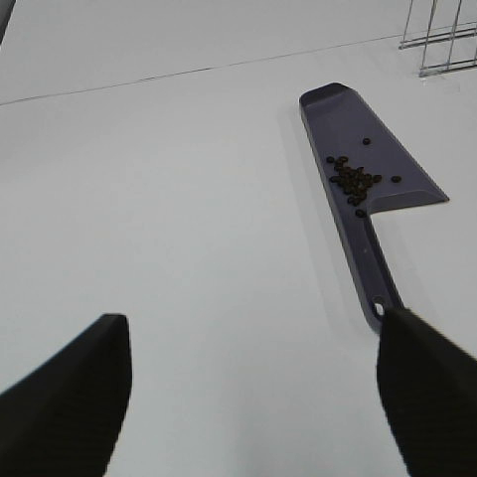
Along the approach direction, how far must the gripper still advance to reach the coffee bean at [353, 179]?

about 383 millimeters

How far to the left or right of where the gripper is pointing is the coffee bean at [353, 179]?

110 millimeters right

